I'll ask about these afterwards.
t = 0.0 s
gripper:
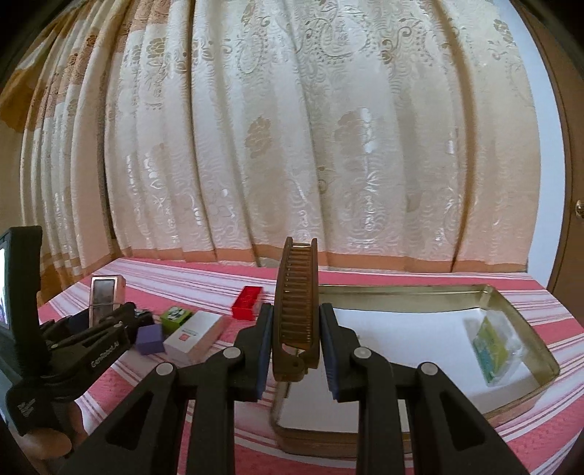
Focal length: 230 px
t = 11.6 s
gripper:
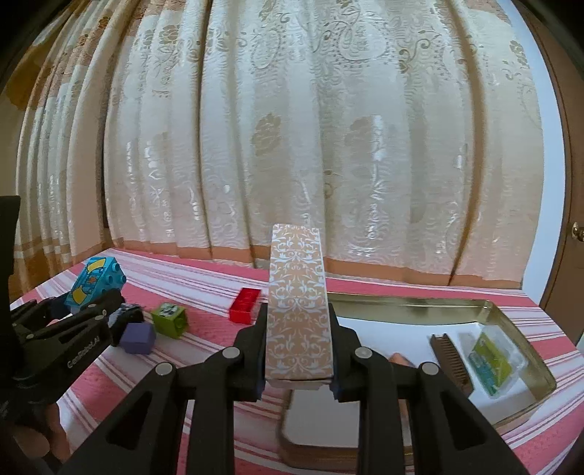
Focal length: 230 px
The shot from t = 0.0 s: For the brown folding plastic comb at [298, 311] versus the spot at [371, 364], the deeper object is the brown folding plastic comb at [298, 311].
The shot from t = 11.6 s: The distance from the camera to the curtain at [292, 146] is 35 centimetres.
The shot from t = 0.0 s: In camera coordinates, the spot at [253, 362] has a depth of 7 centimetres.
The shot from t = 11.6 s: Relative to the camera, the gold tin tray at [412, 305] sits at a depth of 27 centimetres.
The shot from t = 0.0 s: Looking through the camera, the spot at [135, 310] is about 26 centimetres away.
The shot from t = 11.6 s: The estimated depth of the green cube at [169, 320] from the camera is 23 centimetres.
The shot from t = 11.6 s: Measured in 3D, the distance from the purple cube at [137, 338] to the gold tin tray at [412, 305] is 35 centimetres.
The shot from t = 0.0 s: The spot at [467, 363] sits 18 centimetres from the camera.
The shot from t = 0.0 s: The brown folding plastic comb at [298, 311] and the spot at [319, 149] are 35 centimetres apart.
